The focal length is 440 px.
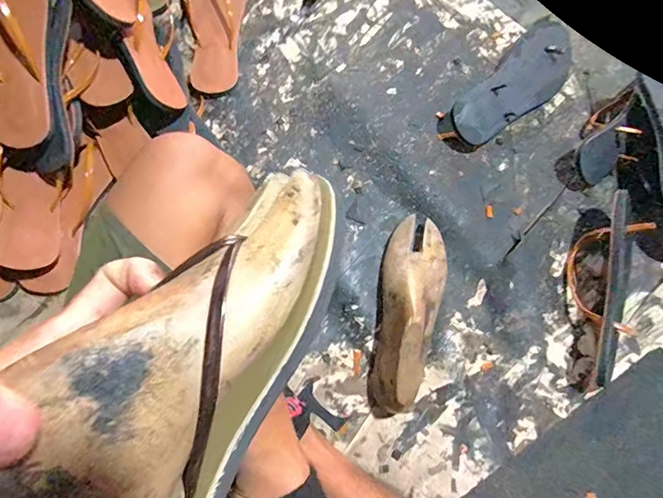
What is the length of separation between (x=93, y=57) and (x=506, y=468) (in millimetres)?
717

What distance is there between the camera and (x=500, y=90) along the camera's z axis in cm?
61.4

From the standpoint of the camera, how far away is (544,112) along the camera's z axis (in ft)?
2.13

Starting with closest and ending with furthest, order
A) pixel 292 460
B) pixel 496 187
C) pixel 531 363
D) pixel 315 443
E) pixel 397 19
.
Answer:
pixel 292 460 < pixel 315 443 < pixel 531 363 < pixel 496 187 < pixel 397 19

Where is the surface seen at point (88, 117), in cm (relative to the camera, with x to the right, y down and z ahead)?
(-31.0, -16.8, 55.7)

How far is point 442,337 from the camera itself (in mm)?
561

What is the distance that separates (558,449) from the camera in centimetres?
52.6

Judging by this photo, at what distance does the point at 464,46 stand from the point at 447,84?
0.07 m

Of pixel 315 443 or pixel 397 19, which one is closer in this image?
pixel 315 443

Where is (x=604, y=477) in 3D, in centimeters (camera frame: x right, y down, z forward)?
(32.4, 27.2, 51.8)

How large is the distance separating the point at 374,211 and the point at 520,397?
0.30 metres

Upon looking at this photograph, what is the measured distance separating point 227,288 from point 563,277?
1.711 feet

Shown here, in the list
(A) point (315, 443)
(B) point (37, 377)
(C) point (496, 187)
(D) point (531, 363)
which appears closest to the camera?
(B) point (37, 377)

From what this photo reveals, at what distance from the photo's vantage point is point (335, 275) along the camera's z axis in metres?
0.57

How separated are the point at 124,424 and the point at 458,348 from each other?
46.0cm

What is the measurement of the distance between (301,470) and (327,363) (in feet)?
0.47

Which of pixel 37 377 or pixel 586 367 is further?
pixel 586 367

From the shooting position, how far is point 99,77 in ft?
1.80

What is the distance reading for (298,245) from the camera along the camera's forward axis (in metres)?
0.21

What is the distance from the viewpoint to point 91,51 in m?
0.54

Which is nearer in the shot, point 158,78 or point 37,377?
point 37,377

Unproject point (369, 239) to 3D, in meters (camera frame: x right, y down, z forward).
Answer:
(0.052, -0.013, 0.595)

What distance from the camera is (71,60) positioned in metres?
0.53
